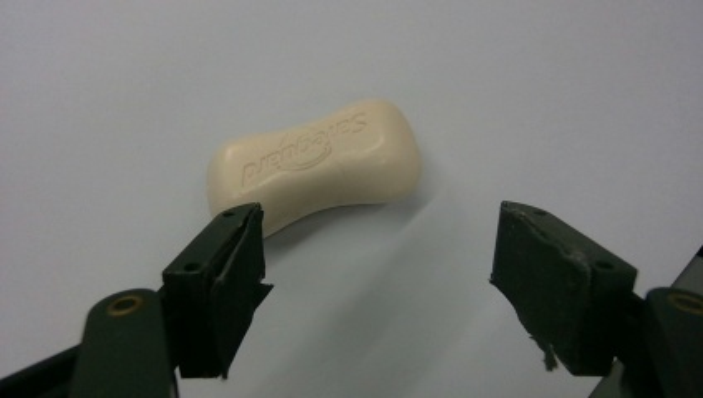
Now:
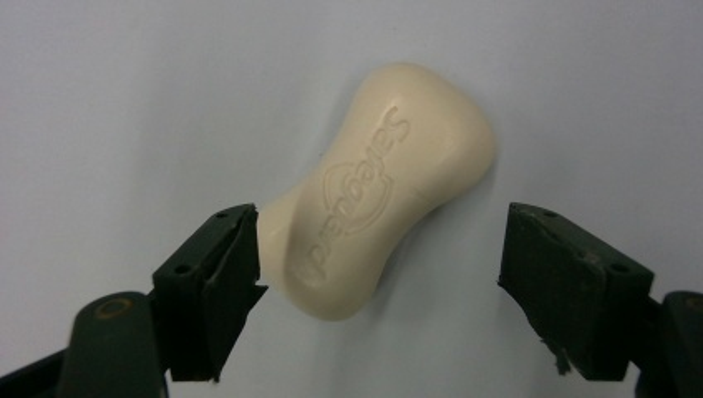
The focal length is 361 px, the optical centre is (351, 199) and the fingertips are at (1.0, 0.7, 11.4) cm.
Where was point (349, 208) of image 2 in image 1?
[293, 152]
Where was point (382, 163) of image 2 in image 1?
[332, 138]
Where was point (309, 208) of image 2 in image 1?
[269, 142]
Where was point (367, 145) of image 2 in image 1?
[332, 124]
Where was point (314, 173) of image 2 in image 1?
[287, 127]
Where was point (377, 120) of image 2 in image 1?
[347, 119]
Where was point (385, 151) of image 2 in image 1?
[340, 133]
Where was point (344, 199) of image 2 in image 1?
[293, 146]
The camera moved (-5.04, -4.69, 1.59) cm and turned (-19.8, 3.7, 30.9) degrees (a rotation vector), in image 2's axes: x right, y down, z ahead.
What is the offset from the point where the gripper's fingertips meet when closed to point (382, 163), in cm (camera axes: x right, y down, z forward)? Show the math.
Same point in image 1: (332, 138)
Lens distortion: small
Corrected for the turn = (332, 138) rotated by (19.8, -3.7, -30.9) degrees = (237, 30)
Shift in x = 237 - 382 = -145 px
Pixels from centre = 237 - 351 = -114 px
Depth = (focal length × move right - pixels from centre × move ahead) / shift = (361 × (-5.04) - (-114) × 1.59) / (-145) = (-1819.44 - (-181.26)) / (-145) = -1638.18 / (-145) = 11.3 cm
Right of the camera = (x - centre x) × depth / focal length = (382 - 351) × 11.3 / 361 = 1.0 cm
Down from the camera = (y - centre y) × depth / focal length = (163 - 199) × 11.3 / 361 = -1.1 cm
Offset = (right, down, depth) - fingertips = (1.0, -1.1, 11.3) - (1.0, 0.7, 11.4) = (0.0, -1.8, -0.1) cm
Would closing now pinch that exact spot? maybe
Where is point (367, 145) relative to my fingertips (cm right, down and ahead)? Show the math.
Same point in image 1: (332, 124)
Lens distortion: small
Corrected for the turn = (332, 124) rotated by (19.8, -3.7, -30.9) degrees = (228, 15)
Shift in x = 228 - 367 = -139 px
Pixels from centre = 228 - 351 = -123 px
Depth = (focal length × move right - pixels from centre × move ahead) / shift = (361 × (-5.04) - (-123) × 1.59) / (-139) = (-1819.44 - (-195.57)) / (-139) = -1623.87 / (-139) = 11.7 cm
Right of the camera = (x - centre x) × depth / focal length = (367 - 351) × 11.7 / 361 = 0.5 cm
Down from the camera = (y - centre y) × depth / focal length = (145 - 199) × 11.7 / 361 = -1.8 cm
Offset = (right, down, depth) - fingertips = (0.5, -1.8, 11.7) - (1.0, 0.7, 11.4) = (-0.5, -2.5, 0.3) cm
Would closing now pinch that exact spot? no
